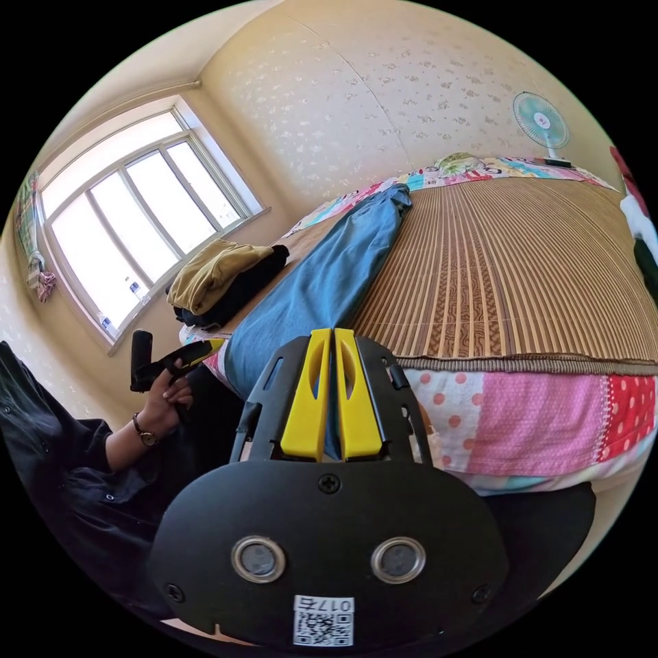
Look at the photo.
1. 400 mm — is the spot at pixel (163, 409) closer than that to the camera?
Yes.
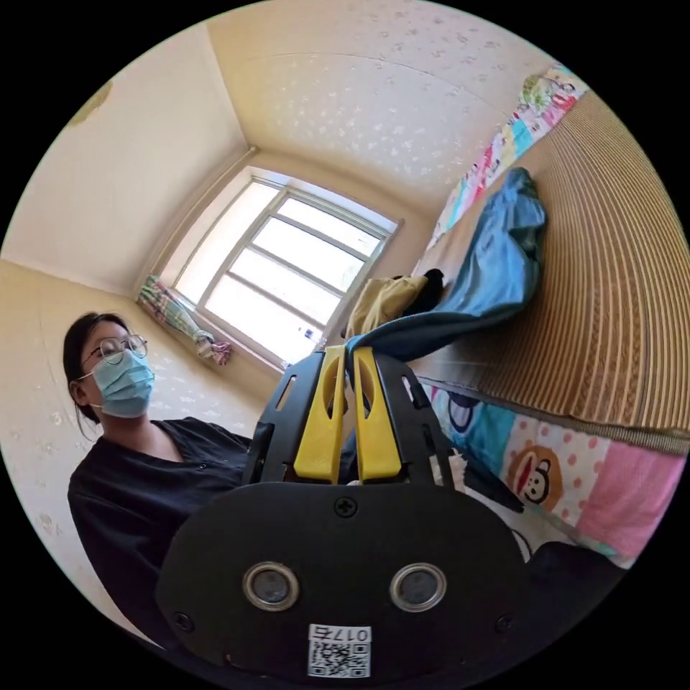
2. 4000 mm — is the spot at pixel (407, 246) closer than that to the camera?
Yes.
